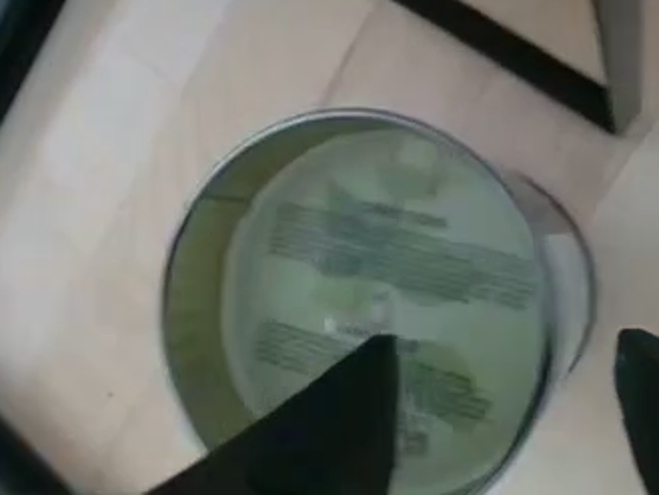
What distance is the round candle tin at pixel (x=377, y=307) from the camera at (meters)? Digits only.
0.118
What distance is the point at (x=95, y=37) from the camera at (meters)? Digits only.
0.264
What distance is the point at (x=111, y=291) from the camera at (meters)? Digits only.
0.257
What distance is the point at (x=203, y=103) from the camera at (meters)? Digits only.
0.240
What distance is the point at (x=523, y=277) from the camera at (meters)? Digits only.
0.112
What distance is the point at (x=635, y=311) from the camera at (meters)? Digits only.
0.172
